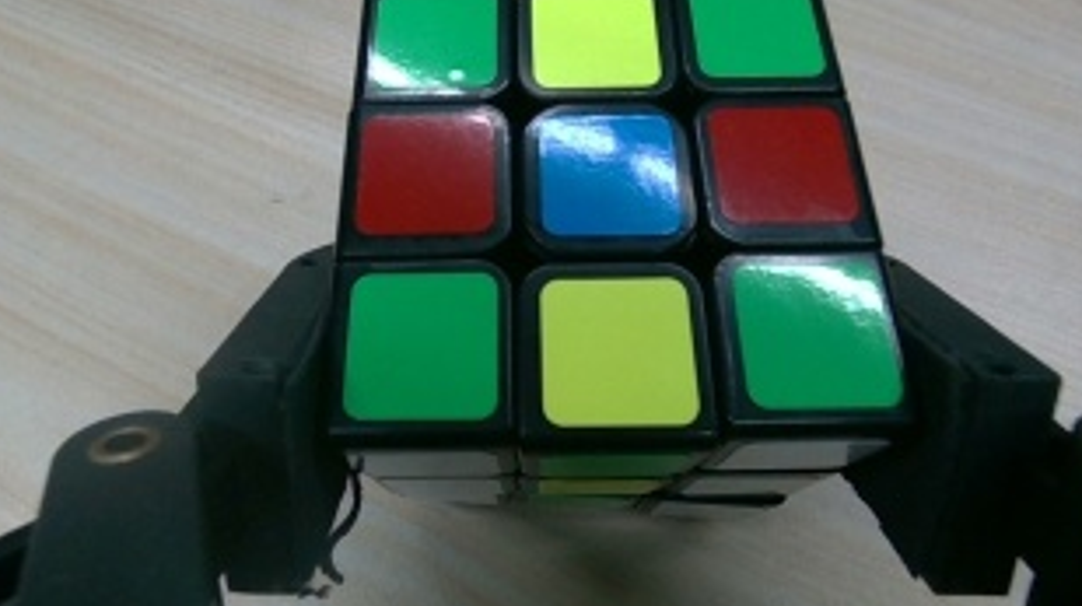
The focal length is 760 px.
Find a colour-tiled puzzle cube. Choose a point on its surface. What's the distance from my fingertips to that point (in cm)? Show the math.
Where the fingertips would meet: at (584, 285), depth ≈ 11.2 cm
Colour-tiled puzzle cube: at (614, 331), depth ≈ 6.5 cm
Ahead = object depth - fingertip depth = 6.5 - 11.2 = -4.7 cm
Right of the fingertips ≈ -0.1 cm
Down from the fingertips ≈ 0.1 cm
Distance = √(ahead² + right² + down²) = √((-4.7)² + (-0.1)² + 0.1²) = 4.7 cm
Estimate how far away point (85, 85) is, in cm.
17.3
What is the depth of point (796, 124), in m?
0.072
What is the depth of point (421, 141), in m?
0.073
